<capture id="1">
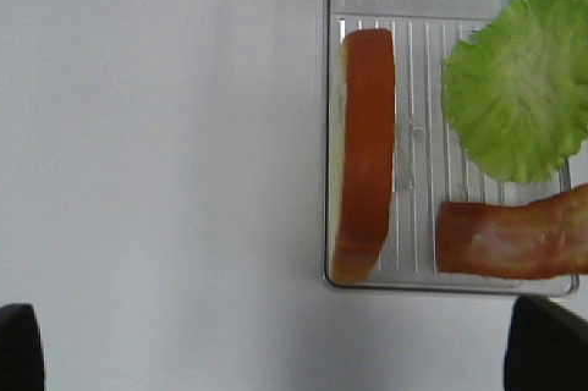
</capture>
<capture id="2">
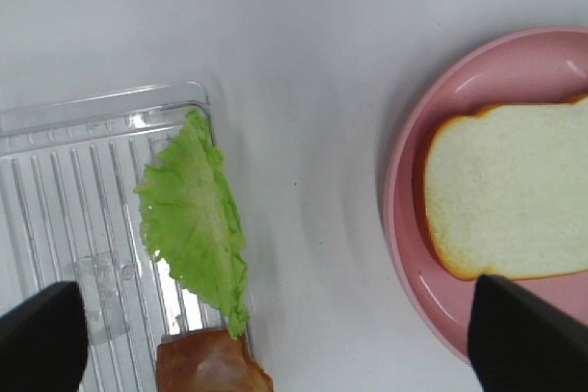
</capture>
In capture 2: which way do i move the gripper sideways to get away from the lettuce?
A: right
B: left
A
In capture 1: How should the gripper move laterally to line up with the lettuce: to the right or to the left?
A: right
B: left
A
